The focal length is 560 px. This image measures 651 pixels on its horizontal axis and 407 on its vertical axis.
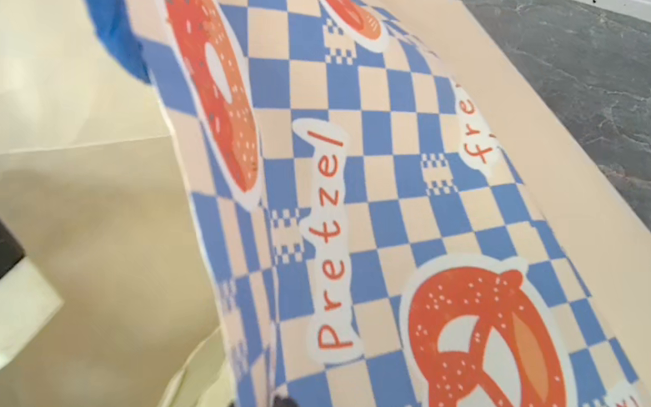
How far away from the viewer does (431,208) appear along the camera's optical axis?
188 millimetres

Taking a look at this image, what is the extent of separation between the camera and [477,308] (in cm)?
18.4

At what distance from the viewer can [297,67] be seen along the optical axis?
0.161m

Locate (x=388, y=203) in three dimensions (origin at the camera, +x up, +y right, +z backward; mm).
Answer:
(1, 18, -177)

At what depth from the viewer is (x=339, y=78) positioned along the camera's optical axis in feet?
0.569

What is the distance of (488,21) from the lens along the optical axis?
49.3cm

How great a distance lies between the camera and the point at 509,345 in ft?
0.608

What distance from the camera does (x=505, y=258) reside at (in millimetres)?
201

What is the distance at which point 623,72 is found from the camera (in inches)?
18.65

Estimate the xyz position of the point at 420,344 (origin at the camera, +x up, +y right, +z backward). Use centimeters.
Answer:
(-3.4, 2.4, -16.3)

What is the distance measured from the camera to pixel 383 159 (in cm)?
18.1
